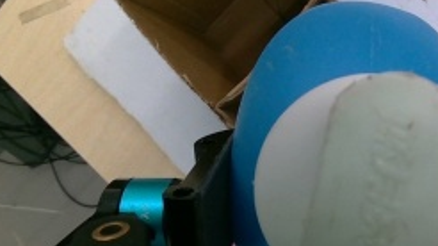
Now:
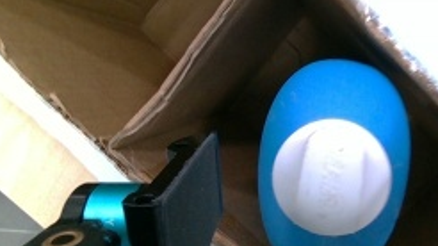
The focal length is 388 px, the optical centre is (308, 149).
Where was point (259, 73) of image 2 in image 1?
hidden
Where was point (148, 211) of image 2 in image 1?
on the gripper
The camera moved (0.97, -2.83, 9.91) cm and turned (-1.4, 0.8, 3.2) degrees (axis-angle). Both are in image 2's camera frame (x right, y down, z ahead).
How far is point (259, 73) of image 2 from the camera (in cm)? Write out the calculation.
Same point in image 1: hidden, so can't triangulate
Depth by eye ≈ 29.0 cm
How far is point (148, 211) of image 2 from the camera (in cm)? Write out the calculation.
Same point in image 1: it moves with the camera, so can't triangulate
Depth by eye ≈ 6.9 cm
